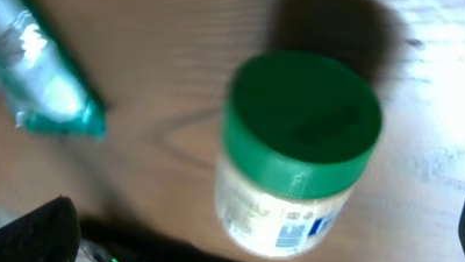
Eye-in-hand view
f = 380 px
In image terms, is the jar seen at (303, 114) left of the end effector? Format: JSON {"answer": false}
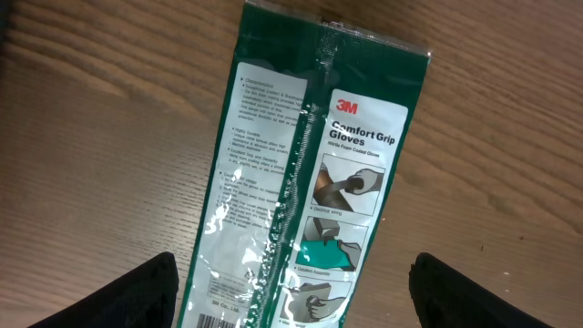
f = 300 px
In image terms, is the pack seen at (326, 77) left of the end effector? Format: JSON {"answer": false}
